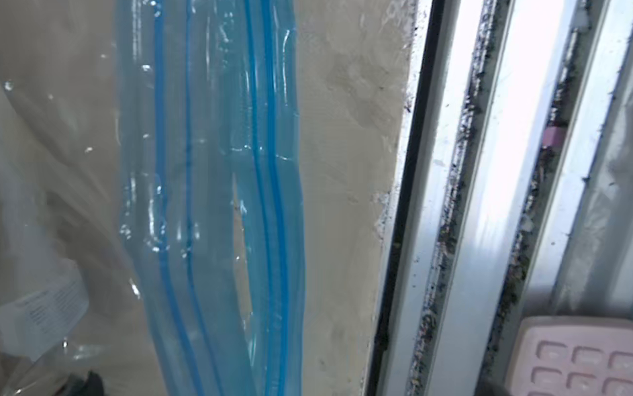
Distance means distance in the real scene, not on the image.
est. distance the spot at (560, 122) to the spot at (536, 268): 5.8 cm
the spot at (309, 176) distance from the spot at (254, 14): 6.6 cm
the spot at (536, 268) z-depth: 19.6 cm
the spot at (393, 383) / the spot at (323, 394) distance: 3.5 cm
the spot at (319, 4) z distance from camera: 16.4 cm
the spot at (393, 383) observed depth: 23.2 cm
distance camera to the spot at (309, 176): 19.2 cm
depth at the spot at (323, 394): 23.8 cm
